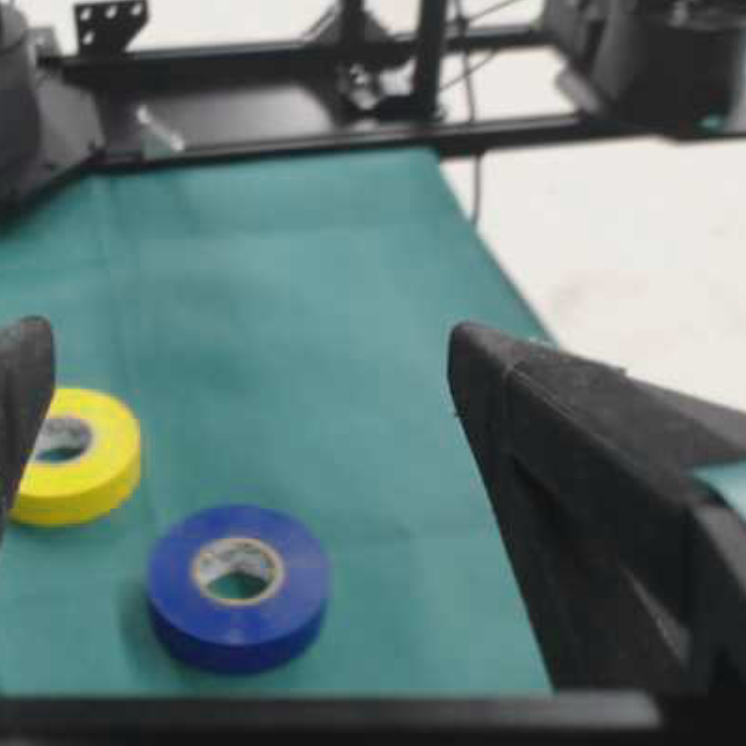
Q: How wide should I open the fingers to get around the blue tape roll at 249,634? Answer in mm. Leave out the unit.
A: 74
